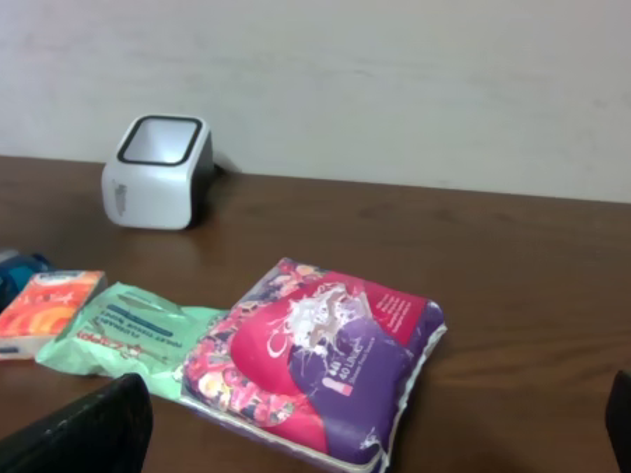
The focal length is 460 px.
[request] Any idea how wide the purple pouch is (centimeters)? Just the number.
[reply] 11.9
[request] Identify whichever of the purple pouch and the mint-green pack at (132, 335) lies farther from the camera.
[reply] mint-green pack
